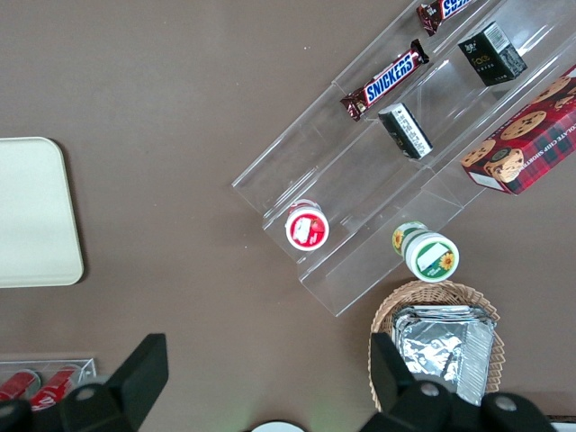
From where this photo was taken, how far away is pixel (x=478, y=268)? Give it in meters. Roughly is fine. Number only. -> 0.64
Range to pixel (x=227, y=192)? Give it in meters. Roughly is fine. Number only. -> 0.60
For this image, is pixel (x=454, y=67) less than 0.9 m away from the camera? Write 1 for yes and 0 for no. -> 1
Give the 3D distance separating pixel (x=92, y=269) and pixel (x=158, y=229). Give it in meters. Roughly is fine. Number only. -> 0.14
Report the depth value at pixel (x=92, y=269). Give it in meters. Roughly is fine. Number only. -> 0.63
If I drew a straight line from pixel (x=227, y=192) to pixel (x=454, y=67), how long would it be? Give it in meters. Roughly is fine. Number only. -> 0.41
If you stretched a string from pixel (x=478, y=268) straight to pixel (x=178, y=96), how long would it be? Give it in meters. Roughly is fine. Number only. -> 0.59
